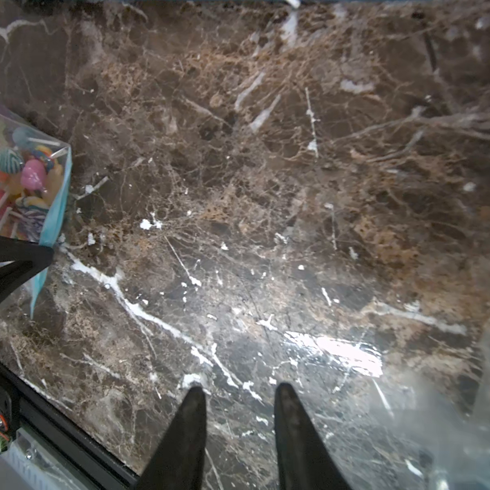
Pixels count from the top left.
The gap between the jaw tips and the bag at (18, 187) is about 25.5 cm.
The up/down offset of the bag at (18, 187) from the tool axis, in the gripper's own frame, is 2.3 cm up.
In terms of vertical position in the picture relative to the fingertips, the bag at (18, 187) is further up.
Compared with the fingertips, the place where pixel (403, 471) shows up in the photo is lower.
